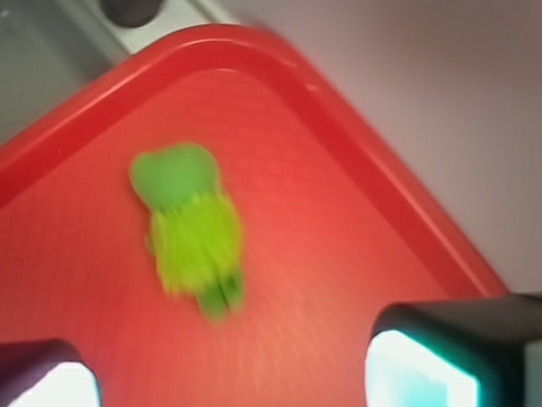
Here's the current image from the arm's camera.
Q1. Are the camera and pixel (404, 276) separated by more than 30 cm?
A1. no

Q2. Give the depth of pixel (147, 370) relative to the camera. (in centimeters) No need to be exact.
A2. approx. 15 cm

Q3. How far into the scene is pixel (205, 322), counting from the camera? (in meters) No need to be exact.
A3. approx. 0.16 m

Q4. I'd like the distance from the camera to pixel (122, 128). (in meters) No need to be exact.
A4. approx. 0.17 m

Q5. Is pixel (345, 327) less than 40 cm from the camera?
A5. yes

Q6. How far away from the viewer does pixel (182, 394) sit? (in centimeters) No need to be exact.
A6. approx. 15 cm

